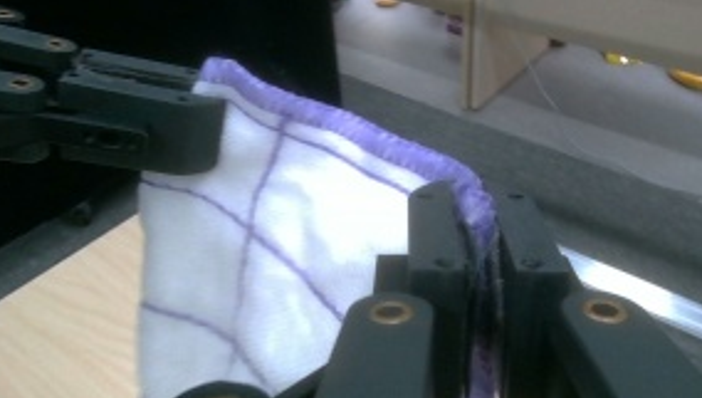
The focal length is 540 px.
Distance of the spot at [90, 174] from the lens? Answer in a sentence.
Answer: The spot at [90, 174] appears at a camera distance of 5.2 feet.
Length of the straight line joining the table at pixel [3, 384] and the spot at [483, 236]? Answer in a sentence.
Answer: The Euclidean distance from the table at pixel [3, 384] to the spot at [483, 236] measures 1.7 feet.
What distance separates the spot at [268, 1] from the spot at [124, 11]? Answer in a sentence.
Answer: From the spot at [268, 1] to the spot at [124, 11] it is 1.2 feet.
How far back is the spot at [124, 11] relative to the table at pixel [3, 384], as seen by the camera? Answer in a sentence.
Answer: Measured from the camera, the spot at [124, 11] sits behind the table at pixel [3, 384] by 2.6 feet.
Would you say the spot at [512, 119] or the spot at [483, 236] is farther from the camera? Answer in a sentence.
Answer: Between the spot at [483, 236] and the spot at [512, 119], the one that lies farther from the camera is the spot at [512, 119].
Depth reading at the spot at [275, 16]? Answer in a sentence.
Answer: The depth of the spot at [275, 16] is 4.9 feet.
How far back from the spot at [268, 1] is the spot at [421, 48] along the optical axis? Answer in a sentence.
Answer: From the viewpoint, the spot at [421, 48] is farther than the spot at [268, 1] by approximately 2.4 feet.
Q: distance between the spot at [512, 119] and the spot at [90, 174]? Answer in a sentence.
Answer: The actual distance between the spot at [512, 119] and the spot at [90, 174] is close to 4.2 feet.
